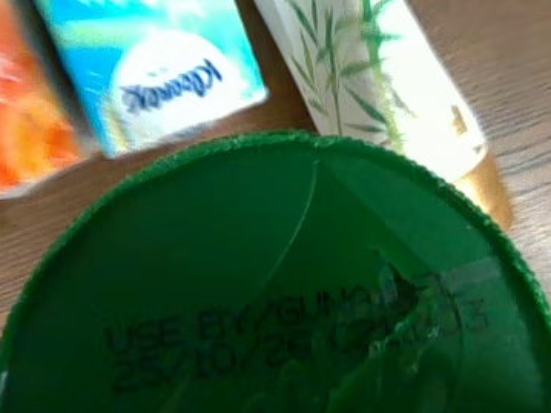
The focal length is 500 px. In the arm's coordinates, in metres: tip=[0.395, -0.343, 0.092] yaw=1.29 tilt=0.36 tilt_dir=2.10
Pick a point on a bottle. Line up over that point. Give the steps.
Bottle: pixel (384, 97)
Where the gripper would land: (220, 226)
Gap right in the image: about 0.041 m
Gap up in the image: about 0.049 m
Image right, in the arm's axes = (cos(yaw), sin(yaw)) = (cos(1.29), sin(1.29)) = (0.277, 0.961)
Image up, in the arm's axes = (-sin(yaw), cos(yaw)) = (-0.961, 0.277)
Move = gap right * image right + gap up * image up = 0.041 * (0.277, 0.961) + 0.049 * (-0.961, 0.277) = (-0.036, 0.053) m
Goal = tip + move = (0.395, -0.343) + (-0.036, 0.053) = (0.359, -0.290) m
Distance to move = sqrt((-0.036)^2 + 0.053^2) = 0.064 m
Lined up before moving (within 0.02 m)? 0.064 >= 0.02, so no
